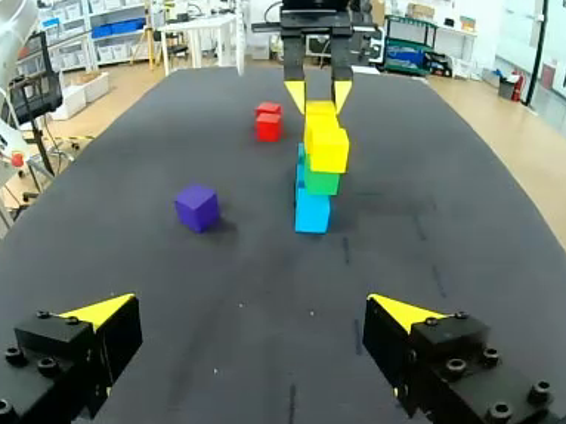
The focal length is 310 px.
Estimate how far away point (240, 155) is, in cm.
41.1
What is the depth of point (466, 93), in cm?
319.4
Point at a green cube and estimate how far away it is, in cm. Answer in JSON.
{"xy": [321, 182], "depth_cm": 27.1}
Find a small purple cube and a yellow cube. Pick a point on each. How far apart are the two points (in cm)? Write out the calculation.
Small purple cube: pixel (197, 201), depth ≈ 28.4 cm
Yellow cube: pixel (328, 152), depth ≈ 25.6 cm
Difference across the image ≈ 12.3 cm
Depth difference = 28.4 - 25.6 = 2.8 cm
Total distance = √(difference across the image² + depth difference²) = √(12.3² + 2.8²) = 12.6 cm
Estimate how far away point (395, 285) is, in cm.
23.8
